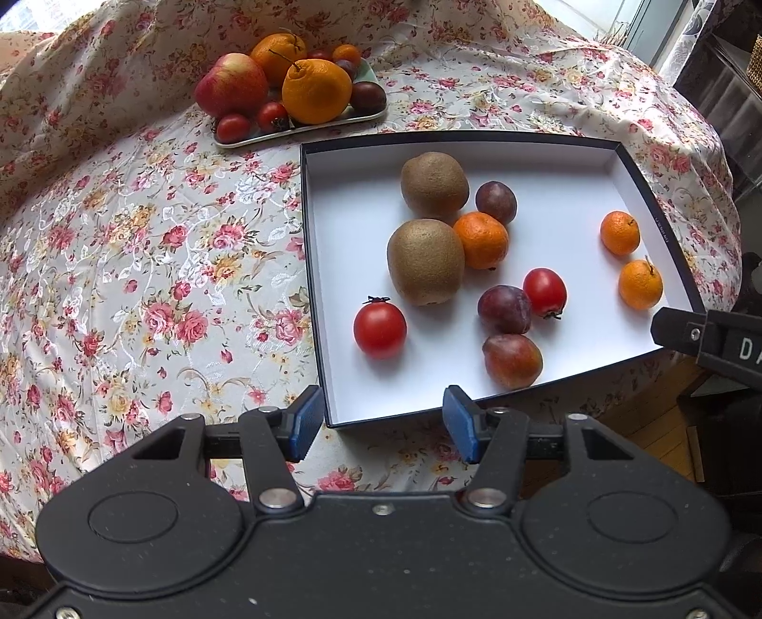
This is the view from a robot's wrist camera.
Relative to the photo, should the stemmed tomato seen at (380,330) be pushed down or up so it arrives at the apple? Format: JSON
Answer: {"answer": "up"}
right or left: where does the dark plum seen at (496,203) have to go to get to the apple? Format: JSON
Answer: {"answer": "left"}
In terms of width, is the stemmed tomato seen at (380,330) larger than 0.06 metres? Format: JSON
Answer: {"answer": false}
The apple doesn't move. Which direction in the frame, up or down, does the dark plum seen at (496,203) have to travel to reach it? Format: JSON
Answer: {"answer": "up"}
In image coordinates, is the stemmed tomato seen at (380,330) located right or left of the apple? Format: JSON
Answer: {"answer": "right"}
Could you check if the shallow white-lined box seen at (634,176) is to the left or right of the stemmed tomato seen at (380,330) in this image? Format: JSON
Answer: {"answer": "right"}
